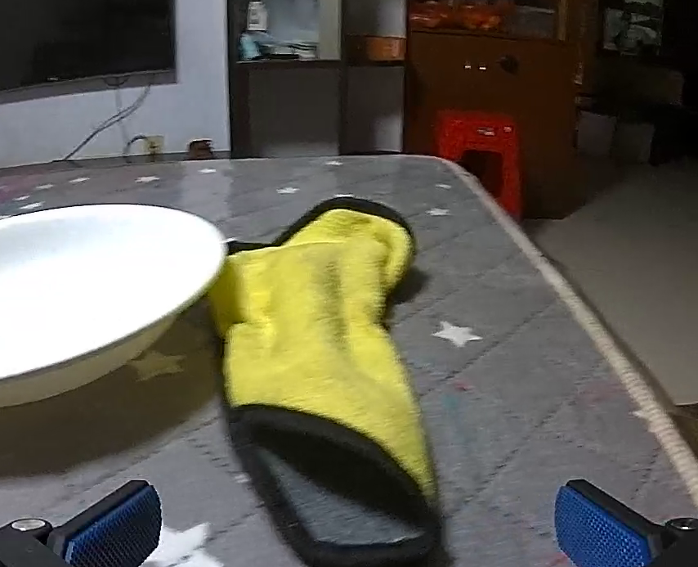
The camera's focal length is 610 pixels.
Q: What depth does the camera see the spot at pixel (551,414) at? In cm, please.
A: 25 cm
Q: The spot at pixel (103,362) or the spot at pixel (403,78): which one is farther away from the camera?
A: The spot at pixel (403,78)
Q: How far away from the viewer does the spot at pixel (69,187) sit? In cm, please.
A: 61 cm
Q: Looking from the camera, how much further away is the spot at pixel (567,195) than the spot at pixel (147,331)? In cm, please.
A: 235 cm
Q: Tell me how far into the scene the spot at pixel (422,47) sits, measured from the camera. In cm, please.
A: 224 cm
